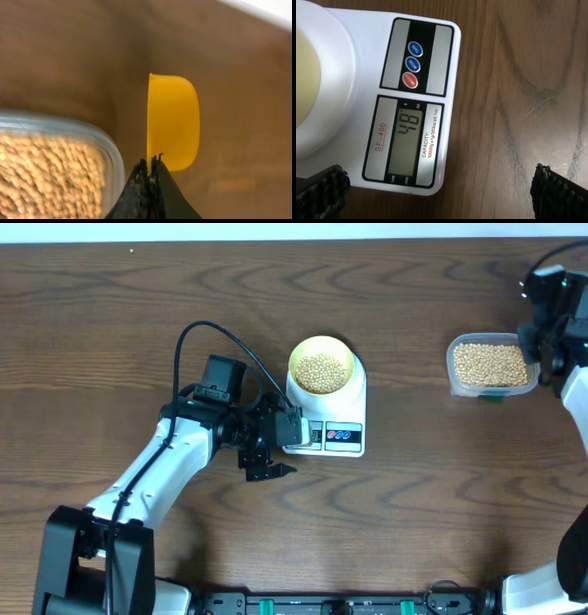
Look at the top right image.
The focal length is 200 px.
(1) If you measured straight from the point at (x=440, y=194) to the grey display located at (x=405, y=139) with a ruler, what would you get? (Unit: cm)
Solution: 5.5 centimetres
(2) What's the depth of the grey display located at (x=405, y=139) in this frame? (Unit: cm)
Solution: 15.7 centimetres
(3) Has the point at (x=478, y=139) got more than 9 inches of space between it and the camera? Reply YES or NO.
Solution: NO
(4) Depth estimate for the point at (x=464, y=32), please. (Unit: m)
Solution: 0.194 metres
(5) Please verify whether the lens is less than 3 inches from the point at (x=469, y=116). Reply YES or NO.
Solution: NO
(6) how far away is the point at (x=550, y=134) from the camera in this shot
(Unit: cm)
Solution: 16.9 centimetres
